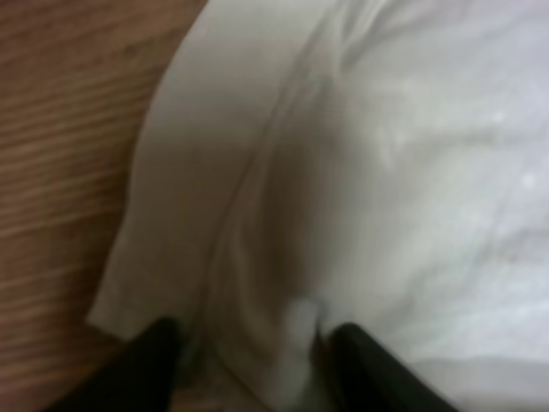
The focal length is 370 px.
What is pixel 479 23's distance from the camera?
0.336 feet

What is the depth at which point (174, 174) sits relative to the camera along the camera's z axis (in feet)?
0.325

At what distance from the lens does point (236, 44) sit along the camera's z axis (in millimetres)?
100

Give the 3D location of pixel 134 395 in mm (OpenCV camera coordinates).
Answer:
(-25, 34, 65)

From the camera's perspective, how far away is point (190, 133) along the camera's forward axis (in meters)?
0.099

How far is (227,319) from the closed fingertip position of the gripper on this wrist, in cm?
0.9

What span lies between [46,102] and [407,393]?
0.113m

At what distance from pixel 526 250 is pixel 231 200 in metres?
0.080

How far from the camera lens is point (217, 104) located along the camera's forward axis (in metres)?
0.099

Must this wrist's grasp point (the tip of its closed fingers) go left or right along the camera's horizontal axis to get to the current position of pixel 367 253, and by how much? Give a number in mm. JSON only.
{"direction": "right", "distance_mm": 28}

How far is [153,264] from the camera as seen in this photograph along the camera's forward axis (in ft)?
0.323

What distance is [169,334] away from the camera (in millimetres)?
87

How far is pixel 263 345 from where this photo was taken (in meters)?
0.095

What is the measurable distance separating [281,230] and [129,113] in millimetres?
54

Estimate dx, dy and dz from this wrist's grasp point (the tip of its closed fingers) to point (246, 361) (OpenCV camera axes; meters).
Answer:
(-0.003, 0.006, 0.001)

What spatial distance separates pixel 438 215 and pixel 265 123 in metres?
0.051

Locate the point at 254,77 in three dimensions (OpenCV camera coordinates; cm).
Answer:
(-0.5, -3.4, 9.9)

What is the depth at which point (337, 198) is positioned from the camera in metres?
0.096

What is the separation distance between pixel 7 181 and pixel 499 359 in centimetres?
14.6

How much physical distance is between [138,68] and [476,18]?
9.4 centimetres

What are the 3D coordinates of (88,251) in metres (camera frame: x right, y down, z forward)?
(-0.053, 0.013, 0.103)
